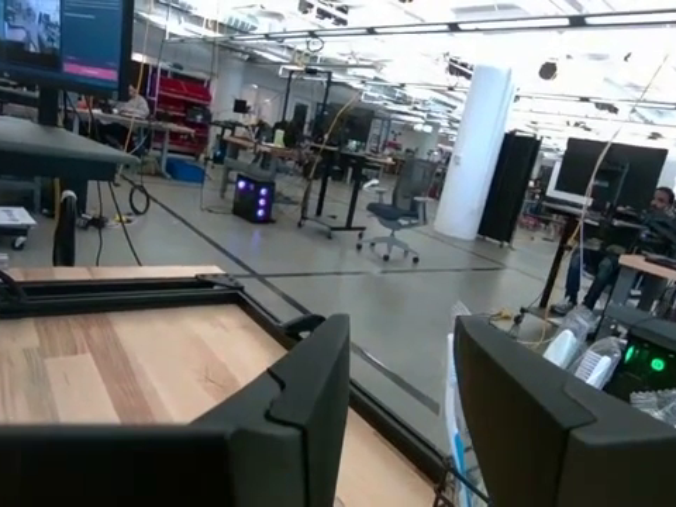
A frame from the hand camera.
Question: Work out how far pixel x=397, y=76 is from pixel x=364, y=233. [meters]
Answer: 2.06 m

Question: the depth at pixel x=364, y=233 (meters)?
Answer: 5.28 m

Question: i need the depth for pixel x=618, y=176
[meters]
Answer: 2.89 m

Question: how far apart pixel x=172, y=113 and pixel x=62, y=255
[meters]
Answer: 5.03 m

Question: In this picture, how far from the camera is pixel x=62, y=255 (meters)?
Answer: 1.38 m

